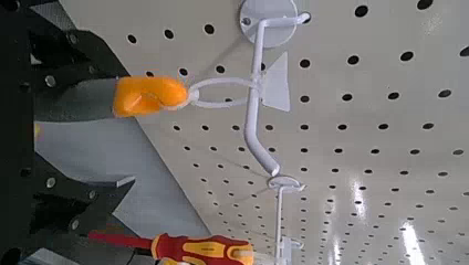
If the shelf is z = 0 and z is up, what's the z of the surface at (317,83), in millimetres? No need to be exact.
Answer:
27 mm.
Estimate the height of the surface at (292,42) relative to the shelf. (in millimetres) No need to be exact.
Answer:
27 mm.
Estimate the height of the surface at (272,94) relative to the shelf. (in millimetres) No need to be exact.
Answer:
92 mm.
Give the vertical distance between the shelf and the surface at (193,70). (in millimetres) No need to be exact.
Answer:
27 mm.
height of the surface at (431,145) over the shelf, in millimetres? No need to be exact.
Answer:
27 mm.
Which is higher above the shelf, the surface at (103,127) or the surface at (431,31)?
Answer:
The surface at (431,31).
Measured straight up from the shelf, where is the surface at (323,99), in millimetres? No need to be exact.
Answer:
27 mm.
